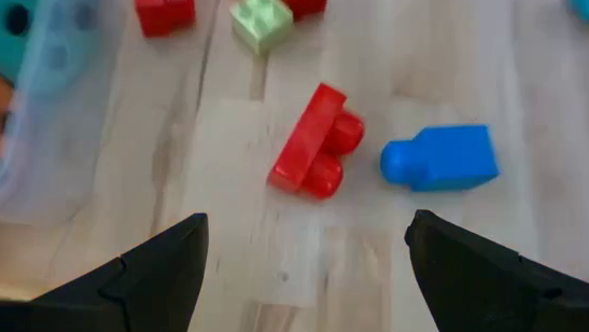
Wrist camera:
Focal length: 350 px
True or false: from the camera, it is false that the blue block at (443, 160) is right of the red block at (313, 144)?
false
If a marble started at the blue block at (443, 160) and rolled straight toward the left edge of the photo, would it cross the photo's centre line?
yes
